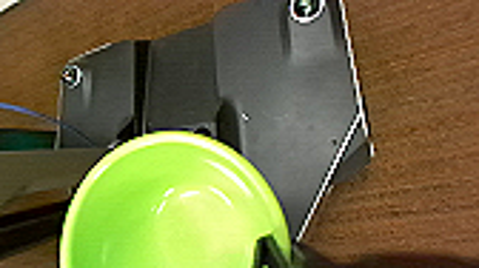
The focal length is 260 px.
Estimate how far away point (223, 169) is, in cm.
14.4
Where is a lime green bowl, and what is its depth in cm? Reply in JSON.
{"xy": [172, 206], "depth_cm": 16.9}
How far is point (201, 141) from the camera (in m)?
0.14
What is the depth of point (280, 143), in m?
0.41
